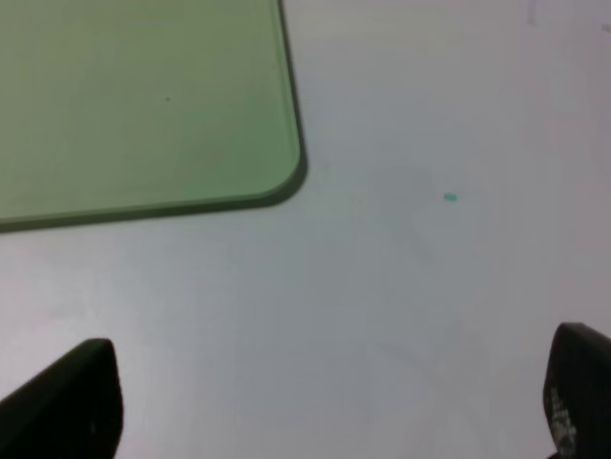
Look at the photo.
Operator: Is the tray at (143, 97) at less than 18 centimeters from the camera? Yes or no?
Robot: No.
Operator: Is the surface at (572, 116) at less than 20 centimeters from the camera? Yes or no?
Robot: No.
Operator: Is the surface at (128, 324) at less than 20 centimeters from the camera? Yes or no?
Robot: No.
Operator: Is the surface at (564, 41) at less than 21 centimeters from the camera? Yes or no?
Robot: No.
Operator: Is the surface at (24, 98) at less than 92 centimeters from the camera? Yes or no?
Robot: Yes.
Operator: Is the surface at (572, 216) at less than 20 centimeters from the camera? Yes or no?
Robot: No.
